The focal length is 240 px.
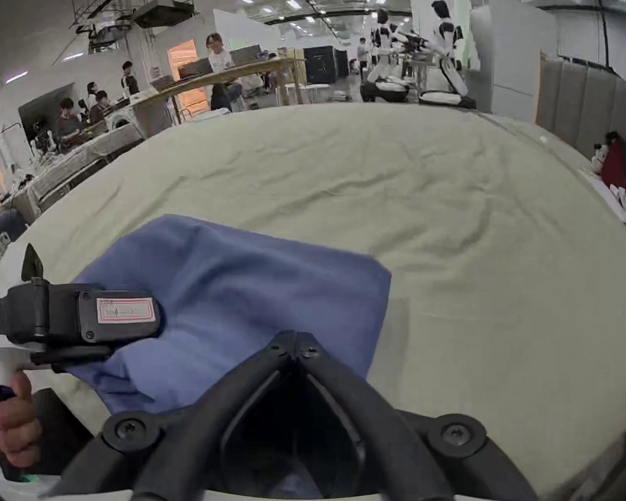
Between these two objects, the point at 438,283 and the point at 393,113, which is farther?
the point at 393,113

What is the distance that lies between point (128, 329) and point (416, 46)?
11.021ft

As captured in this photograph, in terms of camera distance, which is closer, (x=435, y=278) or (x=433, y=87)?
(x=435, y=278)

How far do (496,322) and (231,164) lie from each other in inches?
19.13

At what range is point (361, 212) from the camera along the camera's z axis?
0.920 feet

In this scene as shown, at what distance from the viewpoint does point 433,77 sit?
254.1 cm

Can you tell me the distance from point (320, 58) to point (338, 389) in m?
8.552

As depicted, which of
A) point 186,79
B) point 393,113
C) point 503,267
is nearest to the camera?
point 503,267

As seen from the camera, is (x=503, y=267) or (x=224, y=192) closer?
(x=503, y=267)

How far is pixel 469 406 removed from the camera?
0.119 metres

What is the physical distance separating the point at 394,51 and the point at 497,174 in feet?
11.299

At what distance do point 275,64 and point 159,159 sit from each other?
4.541 feet

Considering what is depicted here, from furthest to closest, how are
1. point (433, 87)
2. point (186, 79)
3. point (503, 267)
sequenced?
point (433, 87) > point (186, 79) > point (503, 267)

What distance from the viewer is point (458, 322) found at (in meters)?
0.166

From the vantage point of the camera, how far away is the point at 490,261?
0.669 ft

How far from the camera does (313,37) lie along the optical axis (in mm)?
5431

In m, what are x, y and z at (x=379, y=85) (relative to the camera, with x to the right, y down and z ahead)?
(1.023, -2.400, 2.808)

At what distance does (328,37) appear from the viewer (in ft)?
17.781

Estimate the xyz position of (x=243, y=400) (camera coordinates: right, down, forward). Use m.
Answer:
(-0.023, 0.053, 0.070)

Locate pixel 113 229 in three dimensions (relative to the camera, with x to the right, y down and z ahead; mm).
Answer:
(-336, -28, 302)

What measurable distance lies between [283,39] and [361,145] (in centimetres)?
836.7

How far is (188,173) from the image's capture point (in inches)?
17.12

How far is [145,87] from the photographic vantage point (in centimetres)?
465.2
